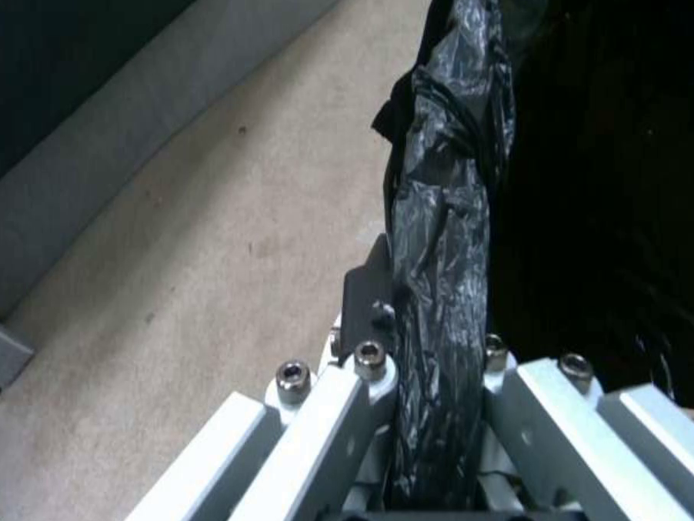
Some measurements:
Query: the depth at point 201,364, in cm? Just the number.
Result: 49.0
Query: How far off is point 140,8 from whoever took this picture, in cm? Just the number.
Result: 61.0
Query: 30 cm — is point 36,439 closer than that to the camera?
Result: No
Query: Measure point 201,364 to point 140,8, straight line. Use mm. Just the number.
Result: 448
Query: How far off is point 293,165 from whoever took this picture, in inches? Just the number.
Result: 26.6
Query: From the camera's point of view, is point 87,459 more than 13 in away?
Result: Yes
